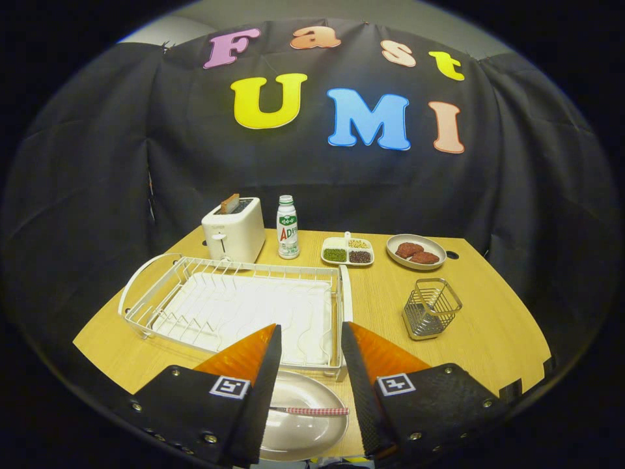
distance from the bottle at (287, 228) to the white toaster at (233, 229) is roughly 144 millimeters
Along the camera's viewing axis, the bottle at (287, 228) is 562 millimeters out.
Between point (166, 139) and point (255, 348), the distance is 1040 millimeters.
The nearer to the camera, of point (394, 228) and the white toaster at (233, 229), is the white toaster at (233, 229).
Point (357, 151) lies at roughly 780 millimeters from the camera.
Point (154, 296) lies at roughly 409 millimeters from the camera.
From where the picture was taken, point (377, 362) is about 83 millimeters away.
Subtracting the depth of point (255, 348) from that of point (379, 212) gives 775 millimeters.
